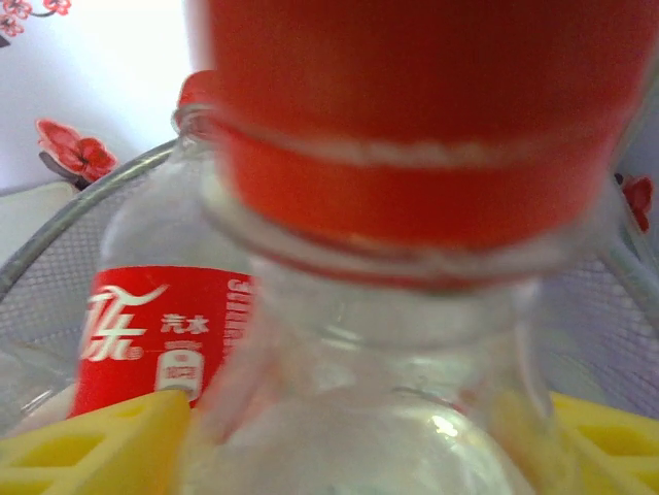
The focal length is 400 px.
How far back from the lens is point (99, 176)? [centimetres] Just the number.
49.3
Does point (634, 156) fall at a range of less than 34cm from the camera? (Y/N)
N
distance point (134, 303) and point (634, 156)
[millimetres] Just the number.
512
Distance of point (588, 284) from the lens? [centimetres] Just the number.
13.2
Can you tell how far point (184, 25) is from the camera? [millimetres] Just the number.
337
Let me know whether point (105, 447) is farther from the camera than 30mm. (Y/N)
Y
